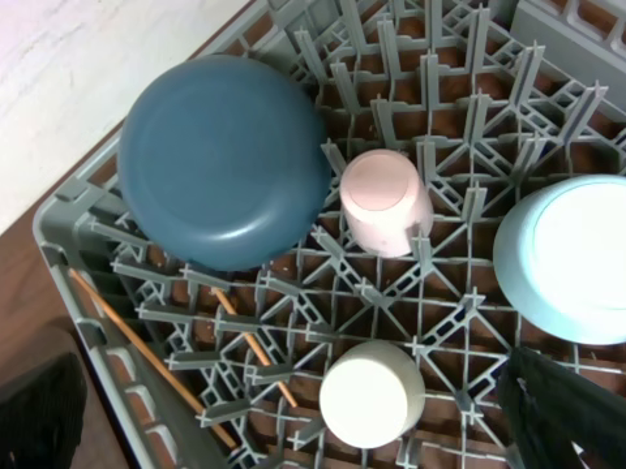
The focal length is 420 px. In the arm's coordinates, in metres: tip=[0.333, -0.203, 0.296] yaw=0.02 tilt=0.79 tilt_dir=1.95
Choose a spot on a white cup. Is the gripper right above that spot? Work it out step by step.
White cup: at (372, 399)
Where the gripper would land: (388, 371)
Gap right in the image ≈ -0.011 m
Gap up in the image ≈ -0.017 m
Image right, in the arm's axes = (cos(yaw), sin(yaw)) = (cos(0.02), sin(0.02)) = (1.000, 0.020)
Image up, in the arm's axes = (-sin(yaw), cos(yaw)) = (-0.020, 1.000)
Move = gap right × image right + gap up × image up = -0.011 × (1.000, 0.020) + (-0.017) × (-0.020, 1.000) = (-0.011, -0.017) m
Goal = tip + move = (0.333, -0.203) + (-0.011, -0.017) = (0.322, -0.220) m
Distance to move = √((-0.011)² + (-0.017)²) = 0.02025 m
Lined up (within 0.02 m)? 0.02025 ≥ 0.02, so no
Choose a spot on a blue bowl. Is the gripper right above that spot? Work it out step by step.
Blue bowl: at (224, 168)
Where the gripper would land: (388, 371)
Gap right in the image ≈ -0.122 m
Gap up in the image ≈ 0.159 m
Image right, in the arm's axes = (cos(yaw), sin(yaw)) = (cos(0.02), sin(0.02)) = (1.000, 0.020)
Image up, in the arm's axes = (-sin(yaw), cos(yaw)) = (-0.020, 1.000)
Move = gap right × image right + gap up × image up = -0.122 × (1.000, 0.020) + 0.159 × (-0.020, 1.000) = (-0.125, 0.157) m
Goal = tip + move = (0.333, -0.203) + (-0.125, 0.157) = (0.208, -0.046) m
Distance to move = √((-0.125)² + 0.157²) = 0.201 m
Lined up (within 0.02 m)? 0.201 ≥ 0.02, so no
